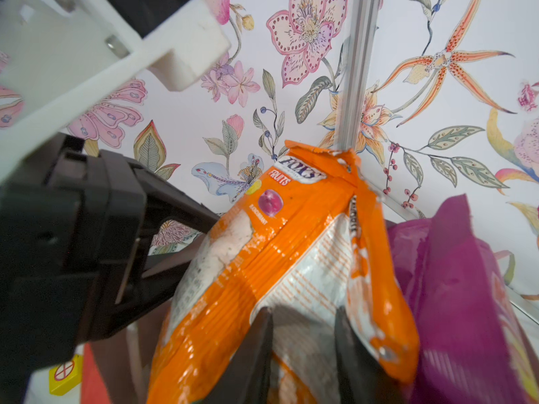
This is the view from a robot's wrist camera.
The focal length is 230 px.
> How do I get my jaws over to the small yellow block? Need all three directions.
30.3 centimeters left / 23.4 centimeters down / 9.8 centimeters forward
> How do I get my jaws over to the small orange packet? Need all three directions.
0.4 centimeters left / 2.3 centimeters up / 1.4 centimeters forward
